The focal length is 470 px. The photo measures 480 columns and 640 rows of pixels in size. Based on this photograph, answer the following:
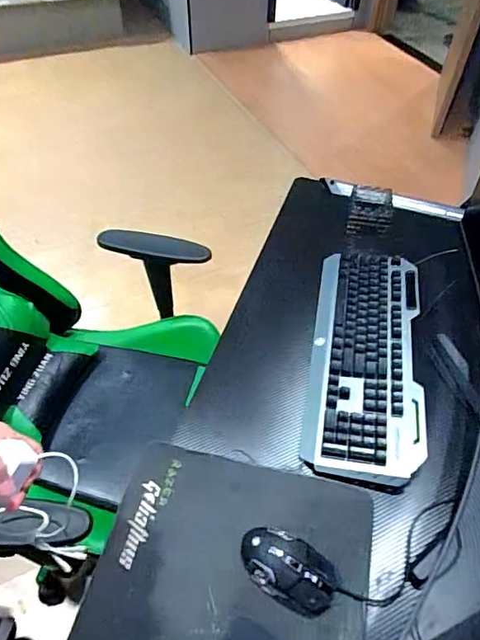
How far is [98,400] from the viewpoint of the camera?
1087 mm

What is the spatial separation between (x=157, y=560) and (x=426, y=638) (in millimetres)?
338

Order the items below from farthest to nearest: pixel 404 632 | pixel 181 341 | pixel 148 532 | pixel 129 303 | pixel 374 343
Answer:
1. pixel 129 303
2. pixel 181 341
3. pixel 374 343
4. pixel 148 532
5. pixel 404 632

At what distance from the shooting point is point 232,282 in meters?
1.861

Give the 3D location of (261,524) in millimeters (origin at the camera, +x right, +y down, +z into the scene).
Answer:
(30, 277, 653)

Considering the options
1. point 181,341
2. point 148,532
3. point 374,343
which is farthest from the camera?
point 181,341

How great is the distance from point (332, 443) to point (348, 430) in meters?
0.034

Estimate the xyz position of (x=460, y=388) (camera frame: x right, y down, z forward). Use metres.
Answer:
(0.373, 0.115, 0.795)

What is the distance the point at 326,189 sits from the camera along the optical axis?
1.109 metres

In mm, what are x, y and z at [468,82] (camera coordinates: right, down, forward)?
(1107, -1155, 2232)

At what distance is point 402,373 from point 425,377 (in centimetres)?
9.3

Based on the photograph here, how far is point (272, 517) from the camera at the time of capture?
2.158 ft

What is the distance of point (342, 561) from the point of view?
624 mm

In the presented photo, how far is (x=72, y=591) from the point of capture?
119.6 cm

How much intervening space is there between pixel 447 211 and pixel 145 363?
2.524ft

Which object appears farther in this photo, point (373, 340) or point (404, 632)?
point (373, 340)

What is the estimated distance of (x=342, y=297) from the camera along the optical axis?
86.6cm

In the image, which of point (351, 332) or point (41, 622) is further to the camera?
point (41, 622)

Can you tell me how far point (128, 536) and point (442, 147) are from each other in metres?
2.433

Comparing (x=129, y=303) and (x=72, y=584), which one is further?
(x=129, y=303)

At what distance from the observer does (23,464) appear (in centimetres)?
47.5

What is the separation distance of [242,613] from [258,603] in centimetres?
2.3

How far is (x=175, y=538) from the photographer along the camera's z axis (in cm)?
64.3
